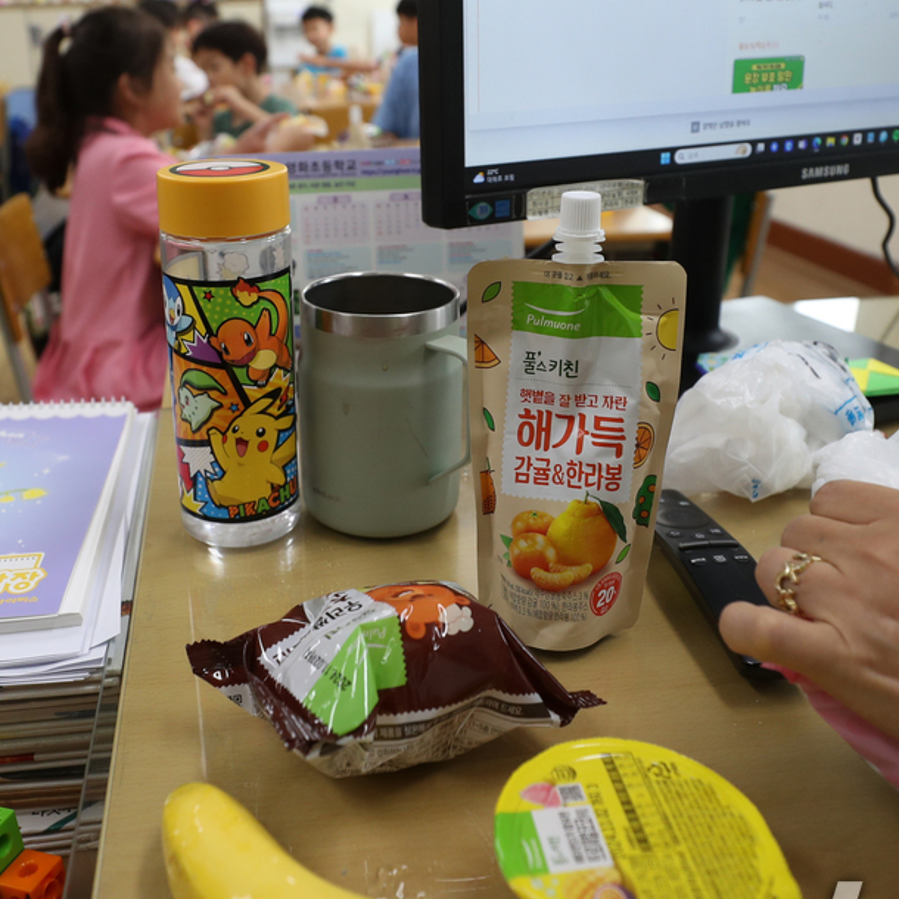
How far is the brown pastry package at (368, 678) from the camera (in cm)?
42.3
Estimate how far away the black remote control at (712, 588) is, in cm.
56.5
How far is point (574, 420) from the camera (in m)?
0.490
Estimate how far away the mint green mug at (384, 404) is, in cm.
59.1
